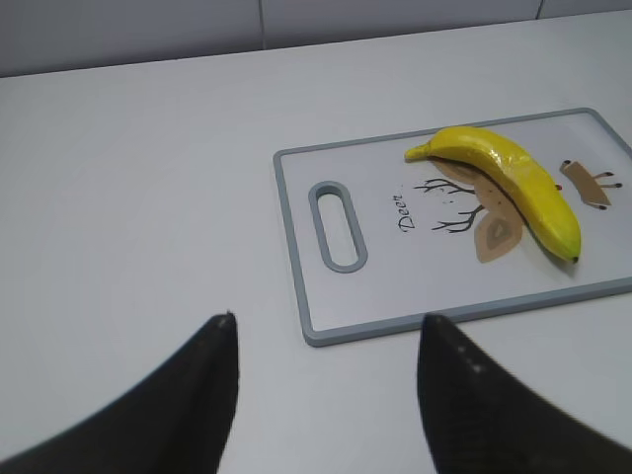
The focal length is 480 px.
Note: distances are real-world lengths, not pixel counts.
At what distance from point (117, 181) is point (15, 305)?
15.8 cm

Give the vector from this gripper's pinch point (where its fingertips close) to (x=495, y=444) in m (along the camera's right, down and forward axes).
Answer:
(0.025, 0.001, -0.046)

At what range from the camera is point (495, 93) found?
22.89 inches

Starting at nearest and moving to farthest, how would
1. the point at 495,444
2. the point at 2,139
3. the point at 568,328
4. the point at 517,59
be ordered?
the point at 495,444, the point at 568,328, the point at 2,139, the point at 517,59

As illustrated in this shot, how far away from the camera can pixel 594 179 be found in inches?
18.78

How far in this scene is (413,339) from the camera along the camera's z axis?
0.379 meters

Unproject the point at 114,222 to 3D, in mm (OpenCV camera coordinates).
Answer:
(-200, 0, 476)

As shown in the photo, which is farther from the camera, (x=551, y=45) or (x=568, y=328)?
(x=551, y=45)

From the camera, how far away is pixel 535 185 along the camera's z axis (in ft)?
1.414

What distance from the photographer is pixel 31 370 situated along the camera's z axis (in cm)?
37.8

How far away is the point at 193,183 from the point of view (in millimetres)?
508

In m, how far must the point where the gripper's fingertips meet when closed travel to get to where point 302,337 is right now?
0.271

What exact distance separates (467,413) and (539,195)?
1.249 feet

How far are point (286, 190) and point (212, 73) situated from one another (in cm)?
25.3

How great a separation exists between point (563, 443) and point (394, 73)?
1.968 ft

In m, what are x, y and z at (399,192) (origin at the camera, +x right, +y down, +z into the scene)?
(0.080, -0.030, 0.478)

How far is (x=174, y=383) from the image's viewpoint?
0.084m

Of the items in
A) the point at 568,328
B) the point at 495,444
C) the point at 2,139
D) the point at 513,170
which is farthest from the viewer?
the point at 2,139

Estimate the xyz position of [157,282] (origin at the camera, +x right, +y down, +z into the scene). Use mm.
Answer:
(-141, 53, 426)

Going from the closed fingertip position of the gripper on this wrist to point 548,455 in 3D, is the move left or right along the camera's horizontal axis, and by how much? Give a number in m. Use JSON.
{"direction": "right", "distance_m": 0.028}

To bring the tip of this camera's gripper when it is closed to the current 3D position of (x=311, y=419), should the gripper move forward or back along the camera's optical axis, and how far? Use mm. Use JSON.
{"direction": "forward", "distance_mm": 222}

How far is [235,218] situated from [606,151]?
0.384m

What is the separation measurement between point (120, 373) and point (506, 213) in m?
0.355

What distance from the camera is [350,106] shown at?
0.583 meters

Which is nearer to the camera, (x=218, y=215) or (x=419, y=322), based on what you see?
(x=419, y=322)

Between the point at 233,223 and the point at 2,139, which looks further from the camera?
the point at 2,139

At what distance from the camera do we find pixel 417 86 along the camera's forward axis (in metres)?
0.601
